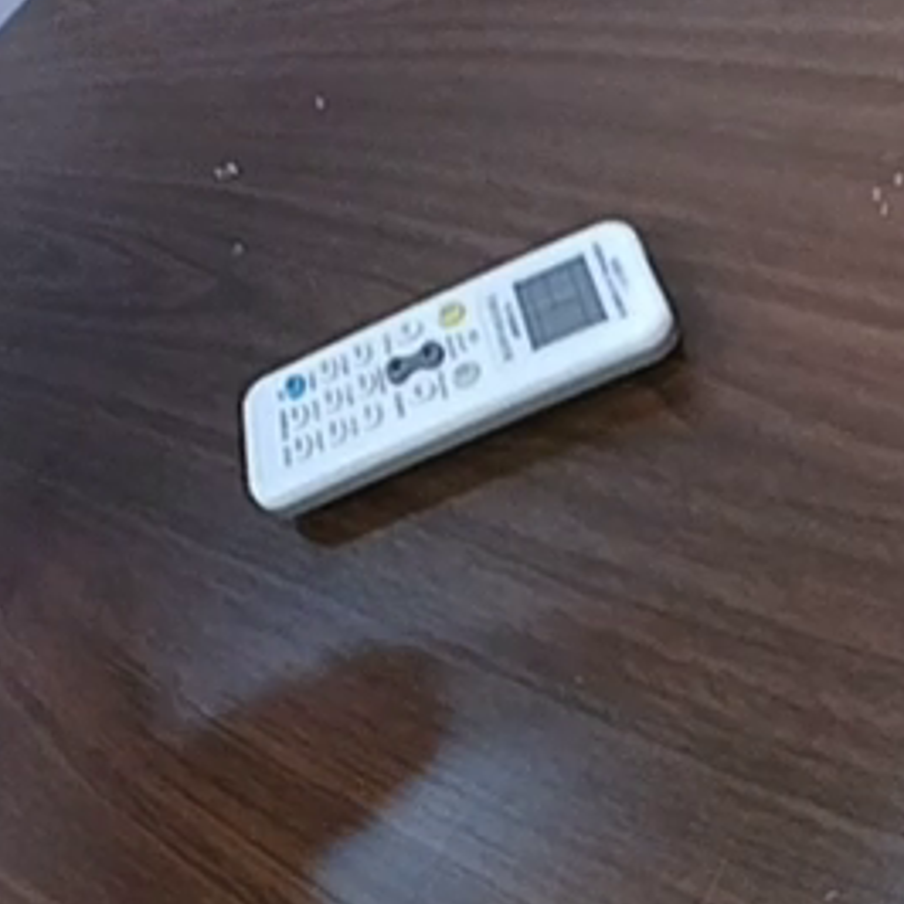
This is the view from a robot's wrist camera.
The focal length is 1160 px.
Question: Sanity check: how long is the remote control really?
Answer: About 13.0 centimetres

